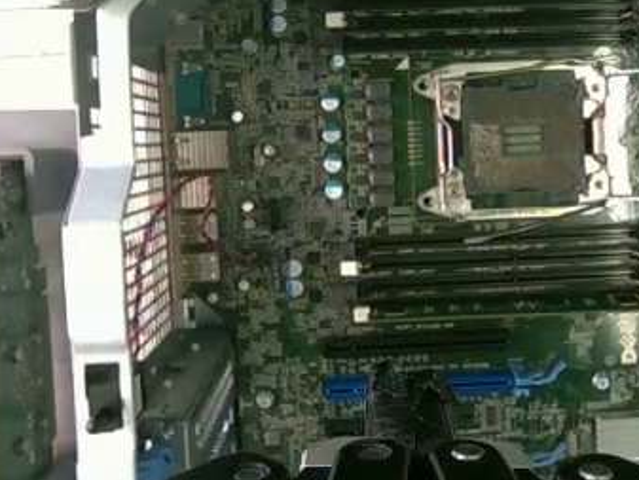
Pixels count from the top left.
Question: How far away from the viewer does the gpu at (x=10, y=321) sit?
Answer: 32.8 cm

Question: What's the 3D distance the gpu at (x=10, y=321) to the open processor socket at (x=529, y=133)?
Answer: 24.6 cm

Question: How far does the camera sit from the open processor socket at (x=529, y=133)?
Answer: 34.9 cm

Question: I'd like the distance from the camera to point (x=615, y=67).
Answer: 34.2 cm

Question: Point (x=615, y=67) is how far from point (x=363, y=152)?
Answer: 12.8 cm

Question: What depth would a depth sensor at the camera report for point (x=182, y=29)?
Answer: 32.5 cm

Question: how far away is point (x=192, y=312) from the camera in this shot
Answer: 34.7 cm

